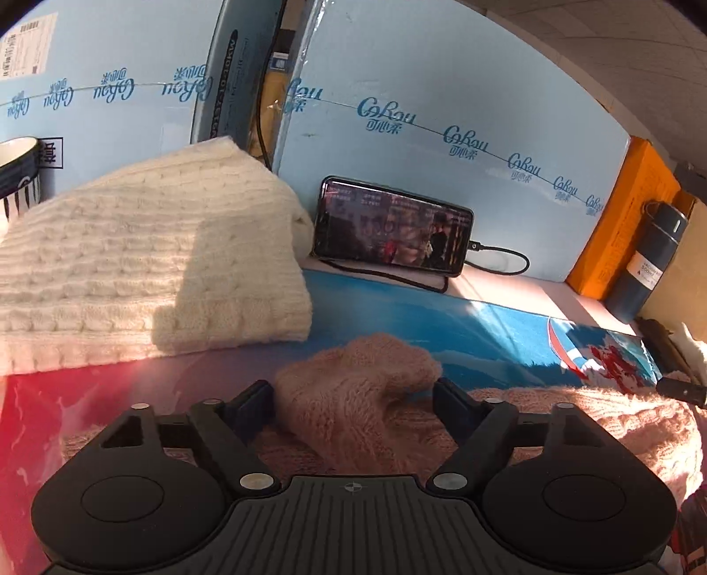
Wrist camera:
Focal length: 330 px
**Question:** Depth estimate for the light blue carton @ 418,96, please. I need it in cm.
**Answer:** 24.3

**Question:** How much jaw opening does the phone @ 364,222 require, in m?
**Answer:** 0.070

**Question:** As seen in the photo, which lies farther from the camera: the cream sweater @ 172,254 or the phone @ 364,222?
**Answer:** phone

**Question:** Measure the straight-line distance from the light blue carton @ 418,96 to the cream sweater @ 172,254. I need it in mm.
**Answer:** 233

